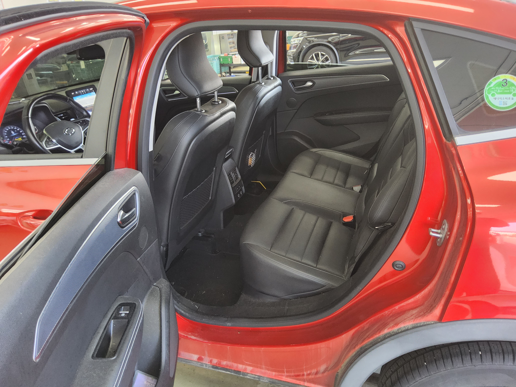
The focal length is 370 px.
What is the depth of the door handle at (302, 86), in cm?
230.1
